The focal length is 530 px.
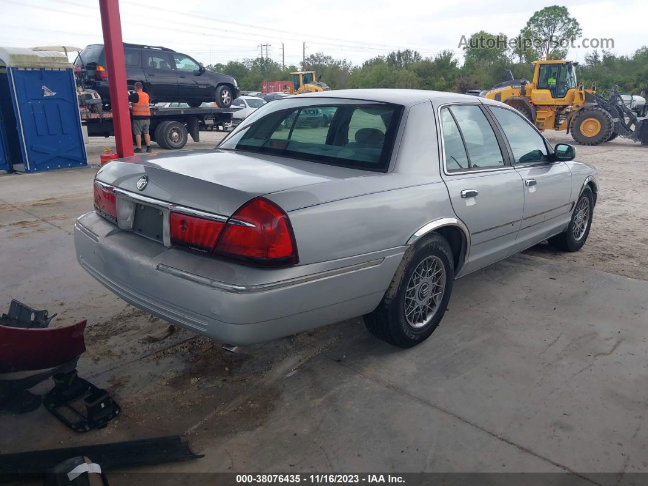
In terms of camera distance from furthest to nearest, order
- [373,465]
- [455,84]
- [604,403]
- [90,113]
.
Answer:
[455,84] → [90,113] → [604,403] → [373,465]

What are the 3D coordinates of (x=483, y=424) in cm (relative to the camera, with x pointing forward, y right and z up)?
(262, 79, -90)

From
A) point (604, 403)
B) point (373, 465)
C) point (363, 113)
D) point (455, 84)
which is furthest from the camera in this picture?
point (455, 84)

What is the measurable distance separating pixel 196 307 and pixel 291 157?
4.14 ft

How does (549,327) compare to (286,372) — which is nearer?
(286,372)

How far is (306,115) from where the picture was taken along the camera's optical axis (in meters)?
3.57

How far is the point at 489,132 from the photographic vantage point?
12.9 ft

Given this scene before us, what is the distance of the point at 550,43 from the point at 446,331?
8618 centimetres

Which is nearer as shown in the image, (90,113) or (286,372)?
(286,372)

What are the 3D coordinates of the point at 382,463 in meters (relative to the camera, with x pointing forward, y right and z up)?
(2.35, 0.26, -0.98)

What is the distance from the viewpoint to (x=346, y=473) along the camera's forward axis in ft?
7.51

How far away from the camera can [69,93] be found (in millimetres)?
10891

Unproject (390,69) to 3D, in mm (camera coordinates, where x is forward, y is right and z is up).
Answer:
(64625, 8103, 21132)

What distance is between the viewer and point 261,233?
2.37 meters

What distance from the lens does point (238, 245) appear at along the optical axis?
2.41m

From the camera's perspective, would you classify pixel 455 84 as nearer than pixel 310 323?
No

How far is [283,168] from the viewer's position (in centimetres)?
296

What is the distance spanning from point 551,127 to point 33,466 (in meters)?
20.8

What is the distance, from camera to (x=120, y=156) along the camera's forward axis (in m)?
10.4

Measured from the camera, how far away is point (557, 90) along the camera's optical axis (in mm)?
19250

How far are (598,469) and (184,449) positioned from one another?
1840mm

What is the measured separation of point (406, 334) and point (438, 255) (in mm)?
530

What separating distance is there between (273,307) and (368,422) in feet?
2.54
